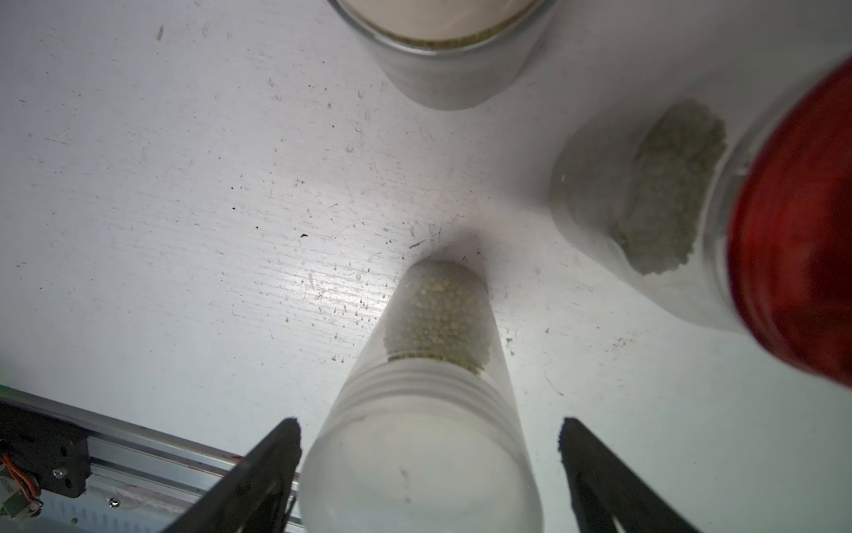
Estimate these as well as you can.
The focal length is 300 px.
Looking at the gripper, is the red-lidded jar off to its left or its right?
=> Right.
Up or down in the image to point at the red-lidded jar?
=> Up.
